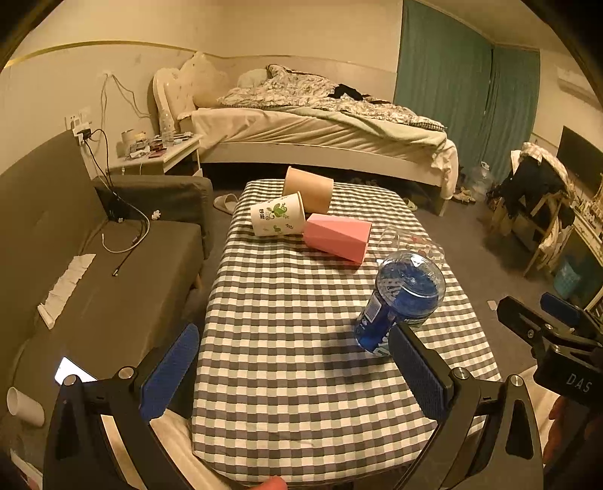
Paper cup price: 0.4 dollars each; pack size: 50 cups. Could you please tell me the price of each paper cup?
0.4 dollars

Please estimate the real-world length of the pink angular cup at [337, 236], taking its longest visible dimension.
About 9.5 cm

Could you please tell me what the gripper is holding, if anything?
It isn't holding anything.

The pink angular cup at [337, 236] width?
About 5.6 cm

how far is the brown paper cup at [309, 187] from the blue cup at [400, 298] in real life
About 26.8 cm

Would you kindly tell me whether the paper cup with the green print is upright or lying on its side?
It is lying on its side.

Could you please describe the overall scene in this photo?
The photo shows a lived-in bedroom with a table covered in a black and white checkered cloth, holding a few cups, a pink object and a blue see-through container. A dark sofa is on the left, and a bed with rumpled bedding is at the back near teal curtains. Parts of black grippers with blue pads appear along the bottom and right edges.

